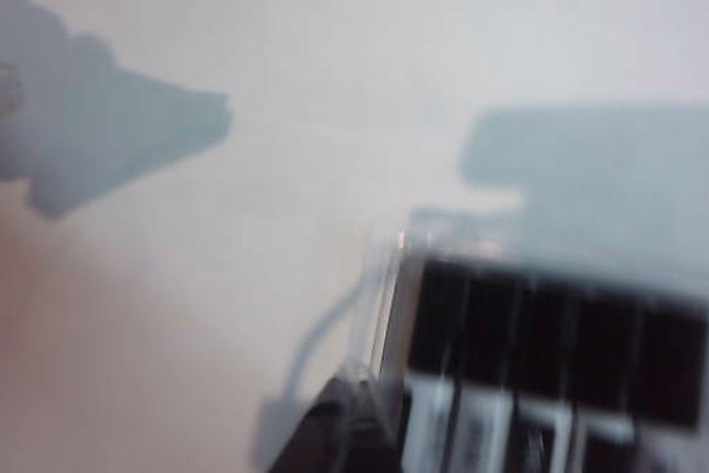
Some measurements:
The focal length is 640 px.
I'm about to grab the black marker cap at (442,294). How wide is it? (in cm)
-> 1.3cm
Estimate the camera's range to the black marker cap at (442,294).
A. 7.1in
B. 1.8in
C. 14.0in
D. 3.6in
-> A.
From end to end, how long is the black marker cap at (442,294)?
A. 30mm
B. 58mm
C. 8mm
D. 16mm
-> A.
